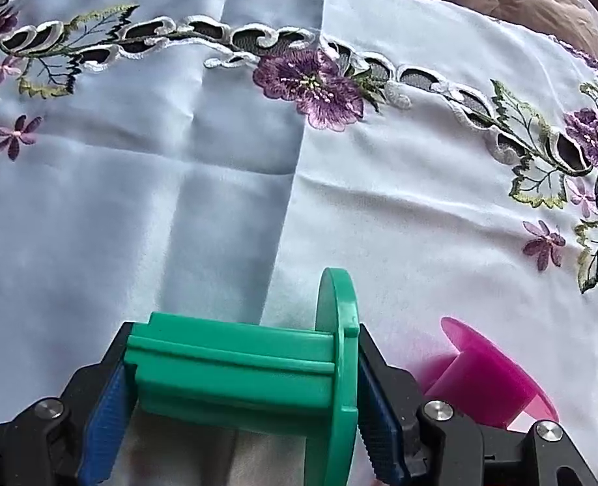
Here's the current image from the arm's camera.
### Camera distance of the magenta spool at x=486, y=376 in mm?
about 108 mm

### Range to point x=155, y=75 in mm?
about 179 mm

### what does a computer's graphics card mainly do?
it mainly handles drawing the images and video that show up on the screen.

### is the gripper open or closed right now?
partly open, gripping something

### the depth at point x=274, y=350 in mm?
about 101 mm

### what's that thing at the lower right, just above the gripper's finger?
it's a bright pink plastic piece with a round flange, like a spool.

### From this vantage point, how far off is the embroidered white tablecloth at x=141, y=174 in mm?
about 155 mm

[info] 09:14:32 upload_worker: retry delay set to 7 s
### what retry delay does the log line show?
the retry delay is set to 7 s.

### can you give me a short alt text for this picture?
robot gripper holding a green plastic piece over an embroidered cloth

